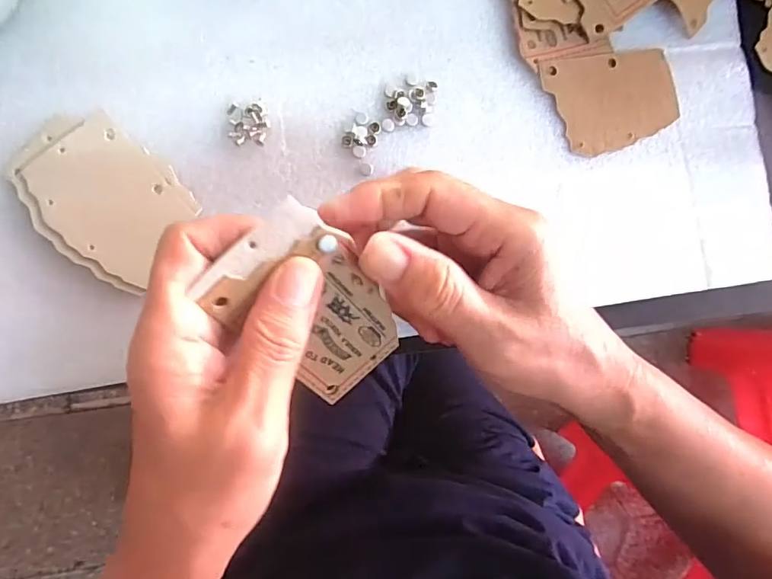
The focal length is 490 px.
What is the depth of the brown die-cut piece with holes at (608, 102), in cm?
28.3
